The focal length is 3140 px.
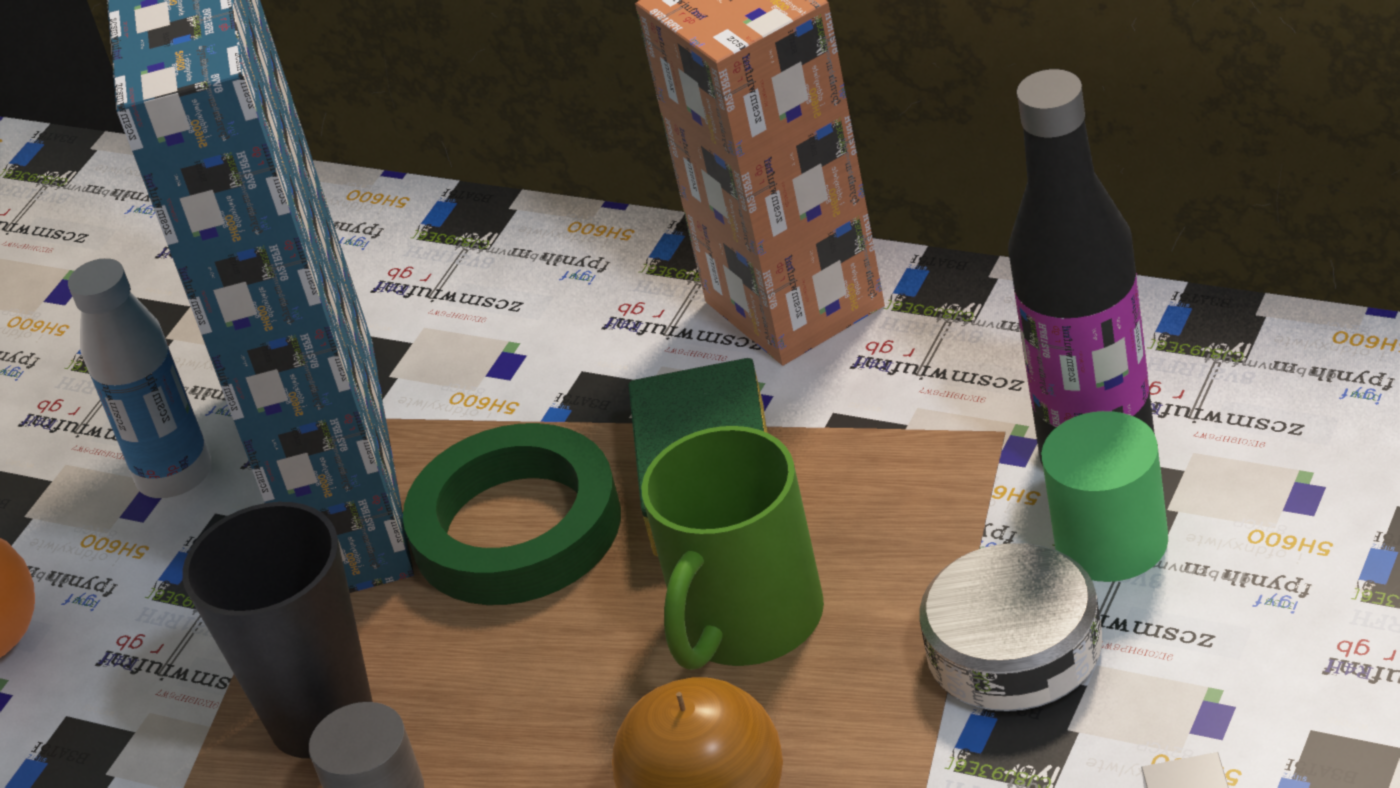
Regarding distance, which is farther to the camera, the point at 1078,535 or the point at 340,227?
the point at 340,227

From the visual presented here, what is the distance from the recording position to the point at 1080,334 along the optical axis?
1524 millimetres

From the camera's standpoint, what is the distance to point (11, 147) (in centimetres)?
200.2

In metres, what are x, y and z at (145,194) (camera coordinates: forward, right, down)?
(1.937, -0.342, -0.123)

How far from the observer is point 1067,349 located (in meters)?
1.532

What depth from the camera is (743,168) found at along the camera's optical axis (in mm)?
1619

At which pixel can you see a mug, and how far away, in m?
[738, 568], 1.499 m

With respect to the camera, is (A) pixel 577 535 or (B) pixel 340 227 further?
(B) pixel 340 227

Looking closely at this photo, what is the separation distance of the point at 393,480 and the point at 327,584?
190mm

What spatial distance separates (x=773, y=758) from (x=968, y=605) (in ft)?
0.430

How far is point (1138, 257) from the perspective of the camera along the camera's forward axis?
1.916m

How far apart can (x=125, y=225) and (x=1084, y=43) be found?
0.590 metres

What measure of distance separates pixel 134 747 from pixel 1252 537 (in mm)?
568

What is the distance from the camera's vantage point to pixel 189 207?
146.2 cm

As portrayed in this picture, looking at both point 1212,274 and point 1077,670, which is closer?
point 1077,670

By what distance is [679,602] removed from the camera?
148.1 cm

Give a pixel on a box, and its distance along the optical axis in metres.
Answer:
[261,264], 1.490 metres

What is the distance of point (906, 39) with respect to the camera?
1874 mm

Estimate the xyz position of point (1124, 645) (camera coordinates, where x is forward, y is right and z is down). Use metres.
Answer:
(1.510, 0.204, 0.121)
